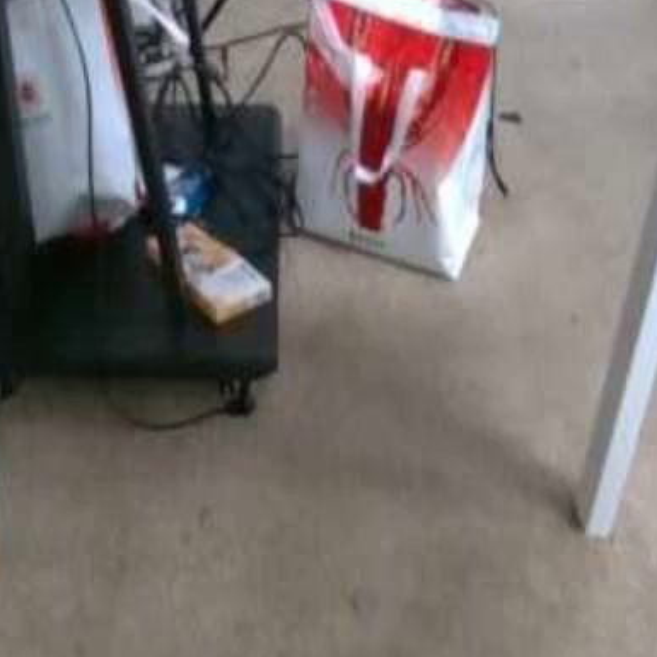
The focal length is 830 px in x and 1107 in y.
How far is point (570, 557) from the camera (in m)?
0.918
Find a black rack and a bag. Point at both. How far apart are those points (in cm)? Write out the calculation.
Black rack: at (79, 306), depth ≈ 109.2 cm
Bag: at (396, 79), depth ≈ 119.9 cm
Gap in the image plane ≈ 51.1 cm
Depth gap = 119.9 − 109.2 = 10.7 cm
Total distance = √(gap in the image plane² + depth gap²) = √(51.1² + 10.7²) = 52.2 cm
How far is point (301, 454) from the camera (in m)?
1.026
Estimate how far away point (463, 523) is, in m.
0.954
